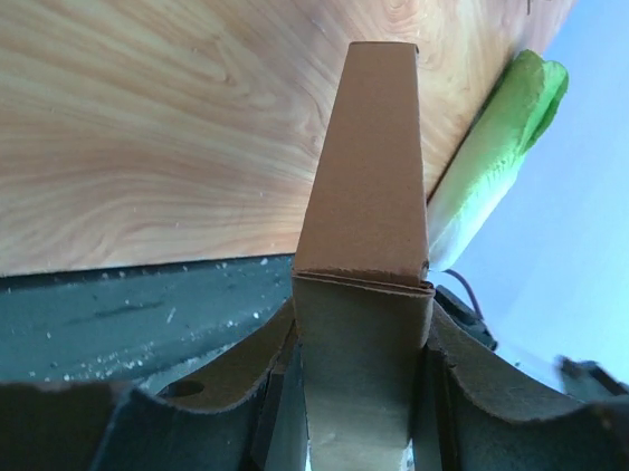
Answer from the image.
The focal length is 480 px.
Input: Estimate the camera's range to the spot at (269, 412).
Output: about 8.8 cm
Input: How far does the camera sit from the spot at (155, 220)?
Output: about 19.0 cm
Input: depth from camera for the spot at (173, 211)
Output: about 19.6 cm
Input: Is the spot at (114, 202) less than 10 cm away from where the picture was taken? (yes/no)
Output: no
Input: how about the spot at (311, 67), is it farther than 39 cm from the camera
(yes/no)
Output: no
